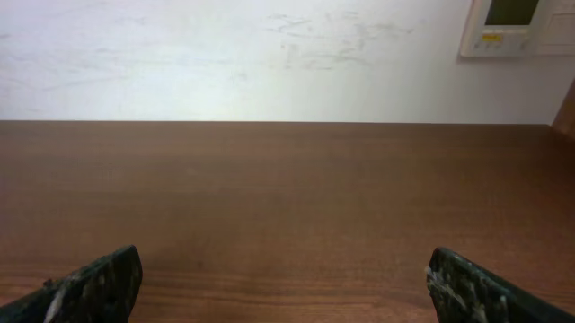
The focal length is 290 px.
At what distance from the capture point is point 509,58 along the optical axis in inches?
21.71

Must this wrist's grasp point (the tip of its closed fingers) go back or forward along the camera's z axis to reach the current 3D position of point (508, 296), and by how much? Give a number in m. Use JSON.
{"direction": "back", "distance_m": 0.031}

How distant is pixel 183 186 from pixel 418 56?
0.482 metres

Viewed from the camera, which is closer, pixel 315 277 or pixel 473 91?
pixel 315 277

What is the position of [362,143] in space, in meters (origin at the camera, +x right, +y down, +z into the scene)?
(0.143, -0.032, 0.540)

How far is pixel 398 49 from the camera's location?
0.546 metres

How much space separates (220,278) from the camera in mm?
287

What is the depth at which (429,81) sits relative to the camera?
0.575 meters

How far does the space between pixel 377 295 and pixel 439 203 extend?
7.16 inches

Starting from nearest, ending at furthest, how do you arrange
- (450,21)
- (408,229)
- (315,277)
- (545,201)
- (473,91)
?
(315,277) → (408,229) → (545,201) → (450,21) → (473,91)

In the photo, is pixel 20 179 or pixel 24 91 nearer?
pixel 20 179

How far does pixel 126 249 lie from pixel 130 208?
1.080 feet

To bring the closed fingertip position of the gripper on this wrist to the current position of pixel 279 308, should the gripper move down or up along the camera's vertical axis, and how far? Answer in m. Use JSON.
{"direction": "down", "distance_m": 0.098}

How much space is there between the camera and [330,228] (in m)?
0.347

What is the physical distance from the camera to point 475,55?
1.771 ft

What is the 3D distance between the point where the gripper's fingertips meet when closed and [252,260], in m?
0.225

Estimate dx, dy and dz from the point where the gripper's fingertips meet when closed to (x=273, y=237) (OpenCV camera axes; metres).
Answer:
(-0.013, 0.054, 0.240)

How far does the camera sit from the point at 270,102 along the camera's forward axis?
601mm

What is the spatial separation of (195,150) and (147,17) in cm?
25.7

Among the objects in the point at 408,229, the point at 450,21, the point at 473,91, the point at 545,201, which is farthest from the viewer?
the point at 473,91

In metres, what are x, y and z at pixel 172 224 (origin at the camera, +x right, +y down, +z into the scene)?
(-0.136, 0.078, 0.351)

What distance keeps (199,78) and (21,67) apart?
352 millimetres

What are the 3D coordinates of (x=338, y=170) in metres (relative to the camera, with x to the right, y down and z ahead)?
(0.083, 0.017, 0.456)

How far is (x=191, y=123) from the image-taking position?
617 millimetres

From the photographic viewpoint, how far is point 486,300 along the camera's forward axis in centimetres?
6.9

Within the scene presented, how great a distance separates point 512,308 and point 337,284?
236mm

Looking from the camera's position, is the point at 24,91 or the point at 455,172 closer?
the point at 455,172
